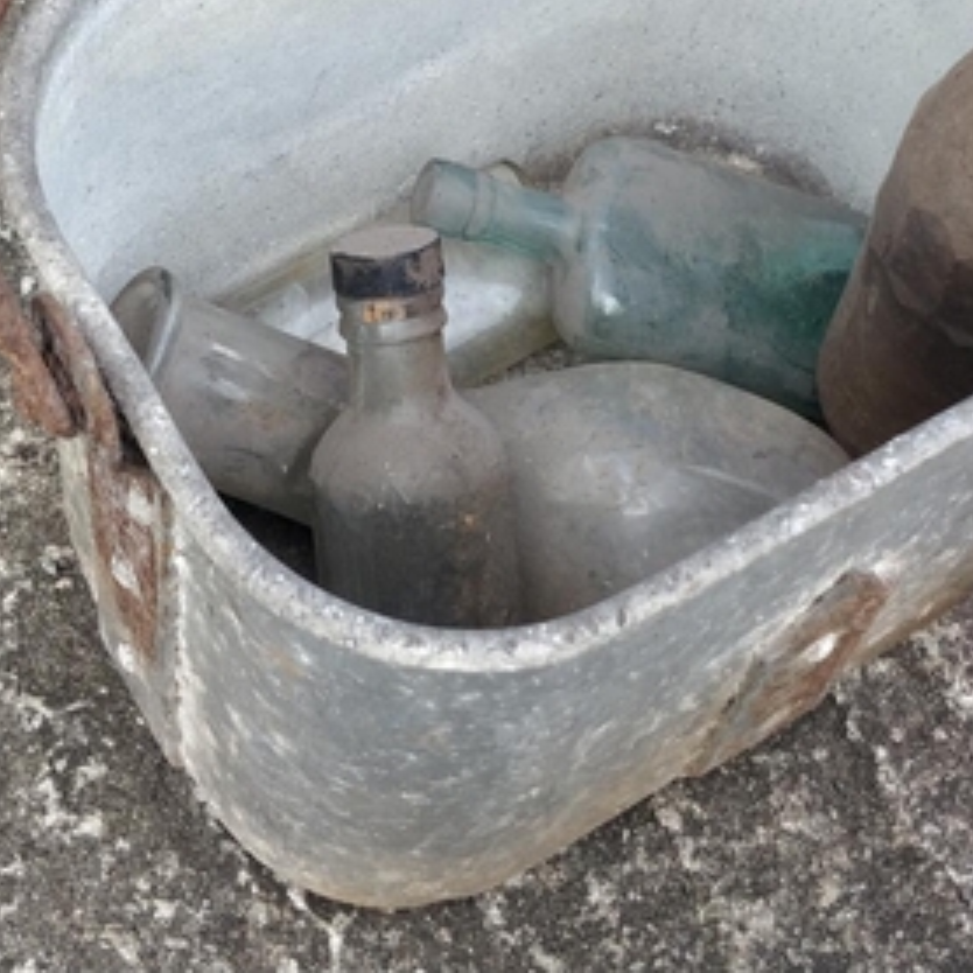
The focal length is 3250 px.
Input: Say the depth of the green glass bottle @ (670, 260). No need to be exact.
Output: 102 centimeters
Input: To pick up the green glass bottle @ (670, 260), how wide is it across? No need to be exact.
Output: 7 centimeters
